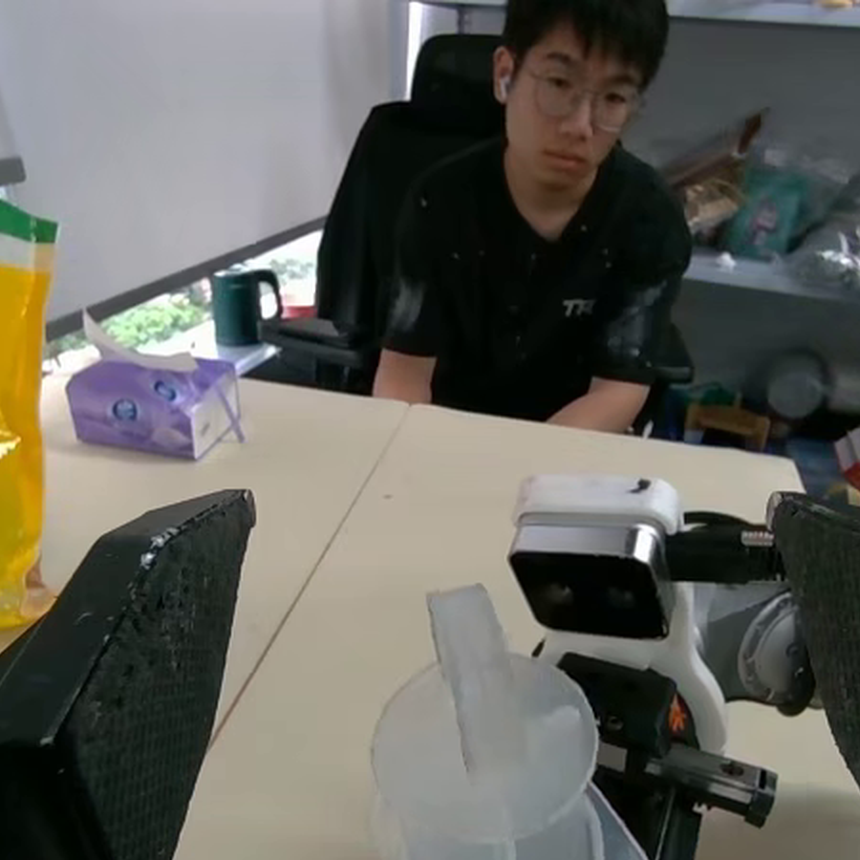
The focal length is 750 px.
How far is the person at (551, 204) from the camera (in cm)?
98.7
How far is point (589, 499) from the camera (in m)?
0.219
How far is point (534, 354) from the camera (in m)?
1.016
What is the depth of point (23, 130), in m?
0.932
